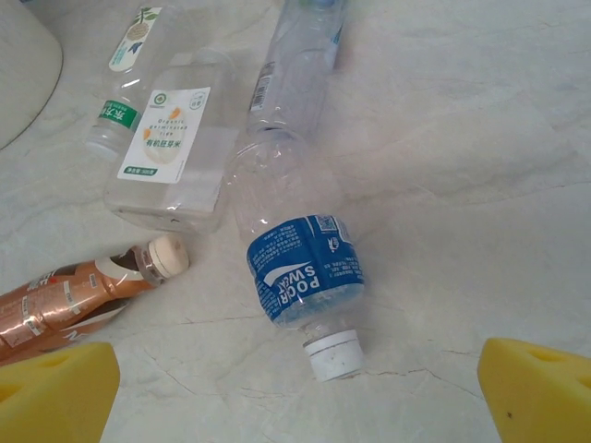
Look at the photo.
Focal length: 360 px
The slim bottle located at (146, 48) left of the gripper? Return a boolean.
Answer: true
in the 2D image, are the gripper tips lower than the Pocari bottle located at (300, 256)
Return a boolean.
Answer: true
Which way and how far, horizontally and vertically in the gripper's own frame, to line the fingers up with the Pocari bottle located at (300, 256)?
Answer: right 0.1 in; down 1.3 in
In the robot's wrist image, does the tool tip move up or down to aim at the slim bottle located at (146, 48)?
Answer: up
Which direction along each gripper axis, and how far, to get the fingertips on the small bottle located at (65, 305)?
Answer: left 6.5 in; down 3.7 in; forward 5.4 in
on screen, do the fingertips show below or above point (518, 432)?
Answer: above
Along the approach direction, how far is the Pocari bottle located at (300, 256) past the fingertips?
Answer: ~4.2 in
